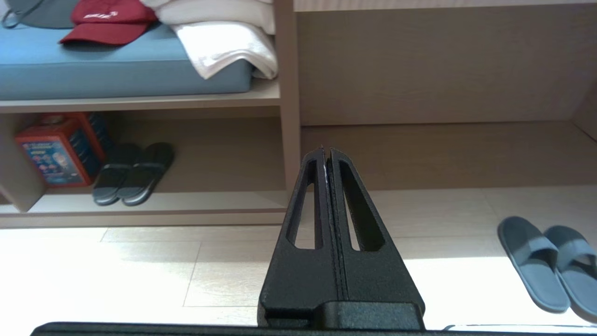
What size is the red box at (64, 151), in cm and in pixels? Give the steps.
Physical span ~ 16.9 cm
Edge pixels: (38, 169), (87, 137)
Span in the image = sqrt((87 - 38)**2 + (169 - 137)**2) = 59 px
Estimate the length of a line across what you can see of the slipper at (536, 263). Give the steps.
Physical span ~ 10.7 cm
Edge pixels: (519, 273), (558, 252)
Span in the image = sqrt((558 - 519)**2 + (273 - 252)**2) = 44 px
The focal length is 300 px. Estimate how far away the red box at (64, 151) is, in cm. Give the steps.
Depth = focal length * physical span / span in the image = 300 * 16.9 / 59 = 85.9 cm
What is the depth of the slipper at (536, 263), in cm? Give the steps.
Depth = focal length * physical span / span in the image = 300 * 10.7 / 44 = 73.0 cm
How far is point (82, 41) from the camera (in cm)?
65.8
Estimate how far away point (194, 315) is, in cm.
73.6
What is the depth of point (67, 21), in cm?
73.6
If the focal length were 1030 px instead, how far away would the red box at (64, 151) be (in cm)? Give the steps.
Depth = focal length * physical span / span in the image = 1030 * 16.9 / 59 = 295.0 cm
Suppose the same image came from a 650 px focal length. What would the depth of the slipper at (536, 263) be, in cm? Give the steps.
Depth = focal length * physical span / span in the image = 650 * 10.7 / 44 = 158.1 cm
